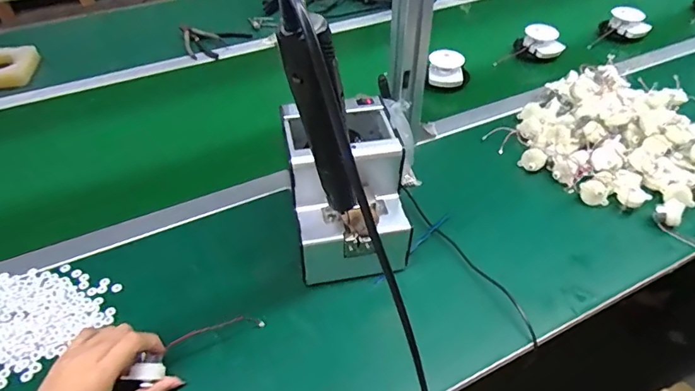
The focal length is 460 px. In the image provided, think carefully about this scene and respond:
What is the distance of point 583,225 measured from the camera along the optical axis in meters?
0.620

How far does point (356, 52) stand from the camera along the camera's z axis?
1.094 m

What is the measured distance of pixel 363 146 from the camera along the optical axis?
495 millimetres

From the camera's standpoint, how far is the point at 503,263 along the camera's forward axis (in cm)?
58.0

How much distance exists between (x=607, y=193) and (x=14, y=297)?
2.493ft

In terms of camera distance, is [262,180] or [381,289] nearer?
[381,289]

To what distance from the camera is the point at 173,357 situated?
48.2cm

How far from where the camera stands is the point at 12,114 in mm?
840

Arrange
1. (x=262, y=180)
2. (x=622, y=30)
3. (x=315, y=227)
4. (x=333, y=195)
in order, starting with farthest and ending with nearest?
(x=622, y=30) > (x=262, y=180) > (x=315, y=227) > (x=333, y=195)

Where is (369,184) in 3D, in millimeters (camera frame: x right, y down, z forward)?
(25, -13, 518)

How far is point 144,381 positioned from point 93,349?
0.057 m

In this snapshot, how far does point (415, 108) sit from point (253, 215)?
285mm

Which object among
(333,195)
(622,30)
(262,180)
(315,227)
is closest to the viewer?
(333,195)

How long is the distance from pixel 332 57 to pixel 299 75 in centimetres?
2.7

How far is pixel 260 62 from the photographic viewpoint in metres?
0.981

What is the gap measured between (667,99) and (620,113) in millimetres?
166

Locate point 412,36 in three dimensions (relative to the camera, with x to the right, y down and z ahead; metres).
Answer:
(0.087, -0.212, 0.607)

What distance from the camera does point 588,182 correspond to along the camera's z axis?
0.636 metres

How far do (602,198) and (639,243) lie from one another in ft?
0.240

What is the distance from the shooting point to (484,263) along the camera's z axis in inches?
22.76

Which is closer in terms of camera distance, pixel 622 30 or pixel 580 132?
pixel 580 132

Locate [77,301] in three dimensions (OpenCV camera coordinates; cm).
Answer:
(-30.9, 12.1, 52.3)

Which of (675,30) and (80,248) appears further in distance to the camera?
(675,30)
